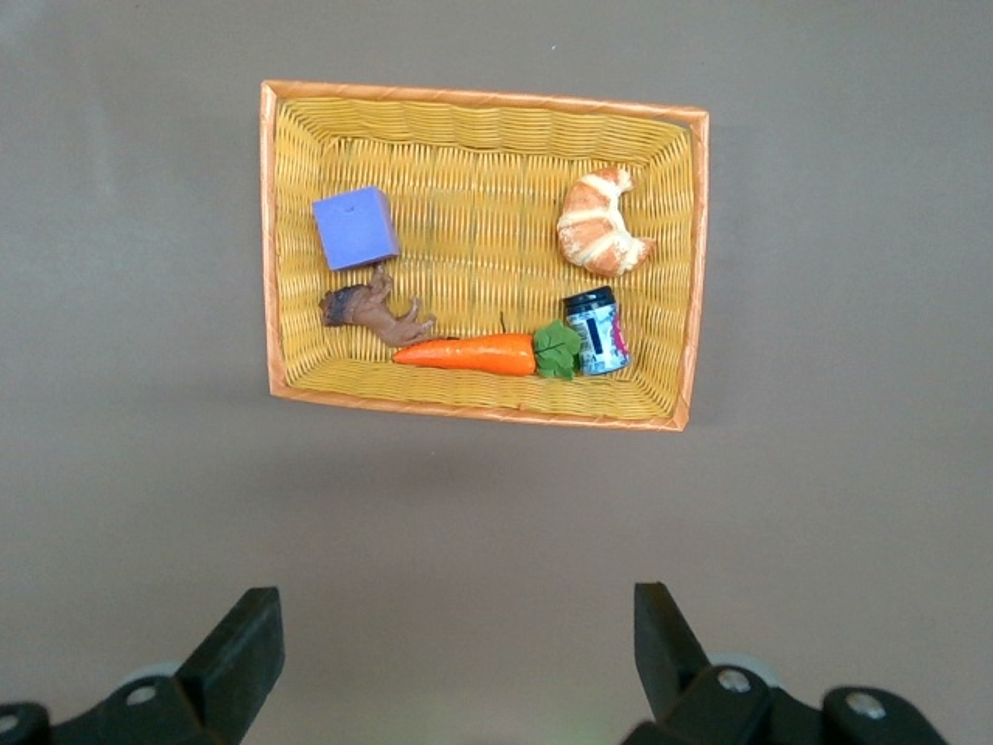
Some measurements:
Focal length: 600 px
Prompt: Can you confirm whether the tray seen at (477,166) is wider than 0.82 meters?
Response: no

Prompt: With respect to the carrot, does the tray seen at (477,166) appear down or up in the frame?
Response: up

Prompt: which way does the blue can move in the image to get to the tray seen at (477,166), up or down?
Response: up

